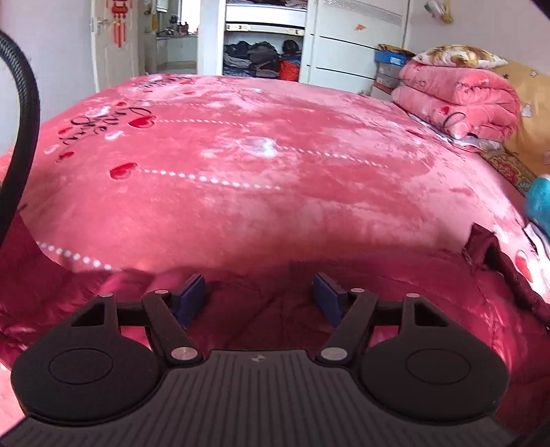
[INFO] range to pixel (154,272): 23 centimetres.
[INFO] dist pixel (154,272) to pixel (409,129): 88 centimetres.
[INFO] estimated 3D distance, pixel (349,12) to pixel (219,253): 222 centimetres.
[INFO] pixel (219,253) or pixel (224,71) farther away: Pixel (224,71).
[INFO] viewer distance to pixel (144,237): 26 centimetres.
